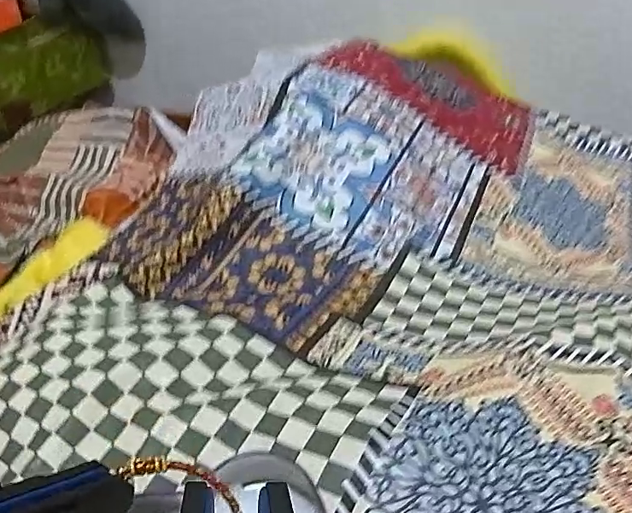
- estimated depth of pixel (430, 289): 40.8cm
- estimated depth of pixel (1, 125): 126.7cm
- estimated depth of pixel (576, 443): 24.1cm
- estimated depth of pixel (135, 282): 36.8cm
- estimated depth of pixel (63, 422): 24.4cm
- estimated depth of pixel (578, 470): 22.4cm
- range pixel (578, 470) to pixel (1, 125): 152.2cm
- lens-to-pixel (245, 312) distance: 34.4cm
